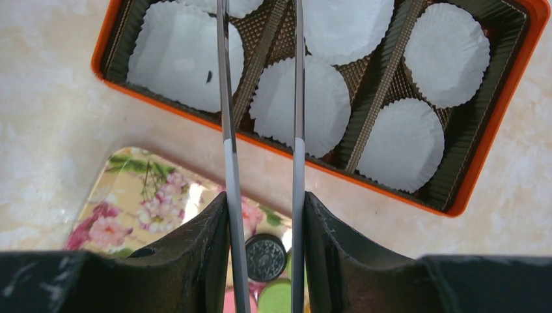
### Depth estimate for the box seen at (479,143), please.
25.1 cm, roughly.

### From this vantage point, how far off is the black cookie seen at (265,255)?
I'd say 27.0 cm.

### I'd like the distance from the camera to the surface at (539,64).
Roughly 30.2 cm.

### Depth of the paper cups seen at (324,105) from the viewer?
26.8 cm from the camera.

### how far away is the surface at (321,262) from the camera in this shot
8.3 cm or so.

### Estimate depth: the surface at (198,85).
It's 25.8 cm away.

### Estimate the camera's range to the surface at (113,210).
That's 26.0 cm.

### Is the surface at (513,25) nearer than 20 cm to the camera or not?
nope

